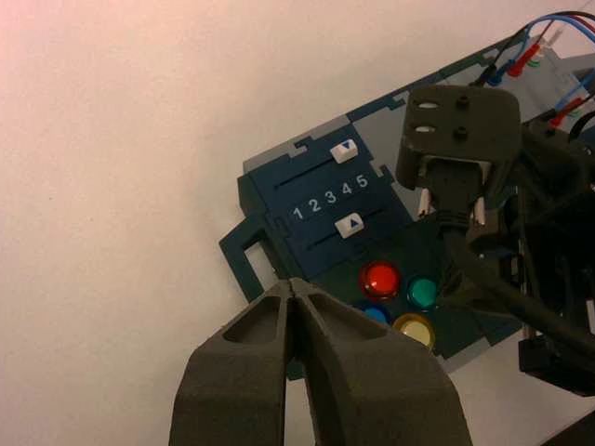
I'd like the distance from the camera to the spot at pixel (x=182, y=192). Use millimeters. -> 380 millimeters.
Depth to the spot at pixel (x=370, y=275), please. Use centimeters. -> 32.0 centimeters.
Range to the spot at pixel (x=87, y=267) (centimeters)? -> 35.4 centimeters.
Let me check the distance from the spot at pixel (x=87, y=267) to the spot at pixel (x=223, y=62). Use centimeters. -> 24.7 centimeters.
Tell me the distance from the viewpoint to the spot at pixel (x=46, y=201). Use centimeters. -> 36.4 centimeters.
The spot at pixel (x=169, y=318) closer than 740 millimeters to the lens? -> Yes.
